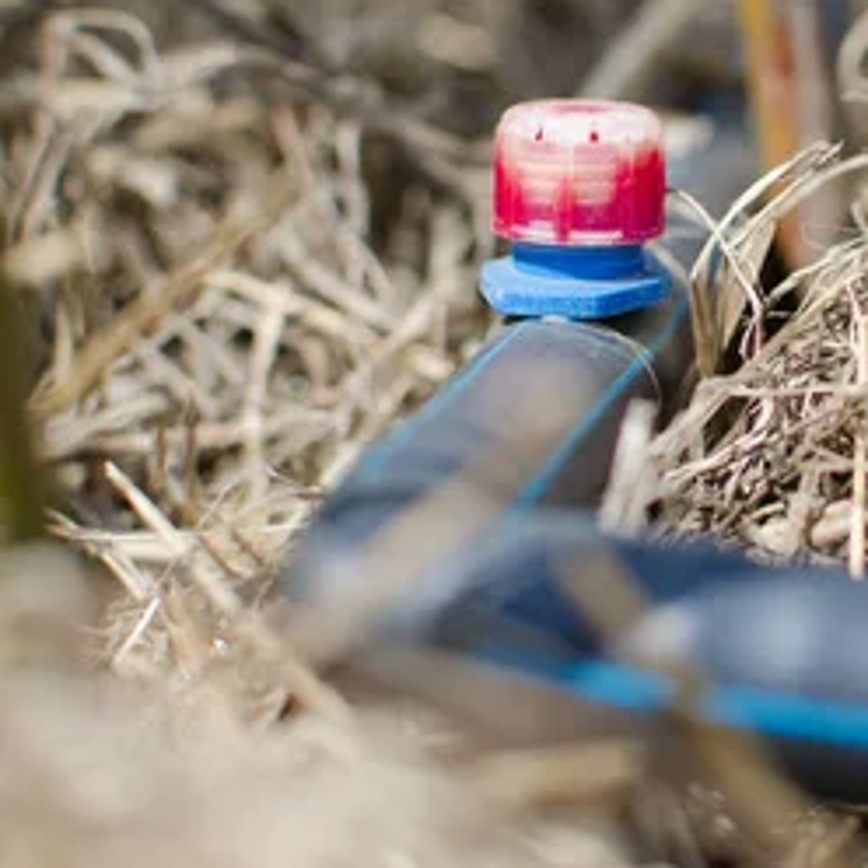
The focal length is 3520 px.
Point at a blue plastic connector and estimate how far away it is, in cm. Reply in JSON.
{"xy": [575, 281], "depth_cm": 43.0}
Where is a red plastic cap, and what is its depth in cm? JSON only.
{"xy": [579, 173], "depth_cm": 42.5}
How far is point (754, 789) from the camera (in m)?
0.358
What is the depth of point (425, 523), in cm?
36.8
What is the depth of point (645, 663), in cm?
35.6
